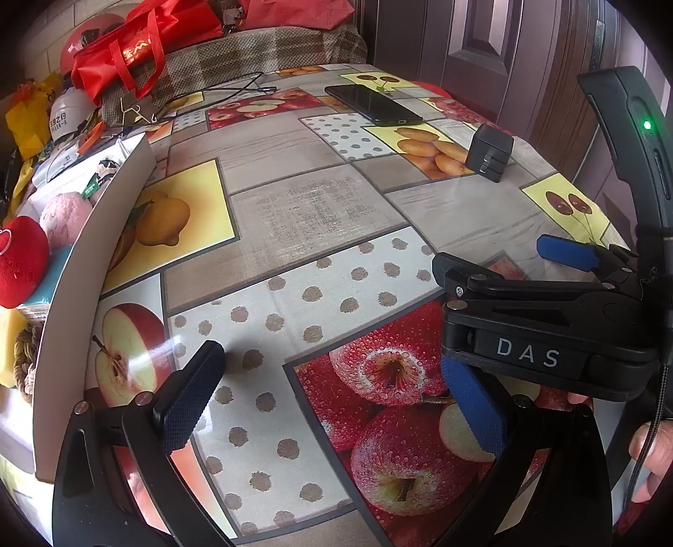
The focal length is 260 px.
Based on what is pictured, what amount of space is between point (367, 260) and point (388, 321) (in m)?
0.038

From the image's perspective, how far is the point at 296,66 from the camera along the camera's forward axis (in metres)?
0.499

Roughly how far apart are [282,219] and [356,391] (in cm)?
11.4

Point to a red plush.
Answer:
(19, 261)

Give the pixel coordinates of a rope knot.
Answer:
[25, 358]

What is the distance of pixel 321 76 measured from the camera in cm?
39.8

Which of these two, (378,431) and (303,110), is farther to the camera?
(303,110)

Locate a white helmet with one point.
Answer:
(67, 114)

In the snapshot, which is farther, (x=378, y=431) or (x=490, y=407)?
(x=378, y=431)

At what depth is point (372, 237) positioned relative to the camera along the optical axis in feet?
0.513

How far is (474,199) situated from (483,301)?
152 millimetres

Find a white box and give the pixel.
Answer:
(84, 261)

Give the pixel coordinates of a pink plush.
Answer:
(63,217)

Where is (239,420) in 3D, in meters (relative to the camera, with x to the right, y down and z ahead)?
(-0.040, 0.062, 0.094)

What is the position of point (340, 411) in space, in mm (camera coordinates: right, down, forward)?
(3, 57, 99)

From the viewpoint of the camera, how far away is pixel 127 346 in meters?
0.107

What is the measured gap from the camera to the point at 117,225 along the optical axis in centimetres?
15.3

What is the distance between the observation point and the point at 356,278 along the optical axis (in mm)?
139

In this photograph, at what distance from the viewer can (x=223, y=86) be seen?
1.301 ft

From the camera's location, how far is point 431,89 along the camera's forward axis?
1.906 ft

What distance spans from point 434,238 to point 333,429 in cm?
12.7

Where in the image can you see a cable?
(268,89)

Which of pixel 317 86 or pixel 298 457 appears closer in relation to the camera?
pixel 298 457
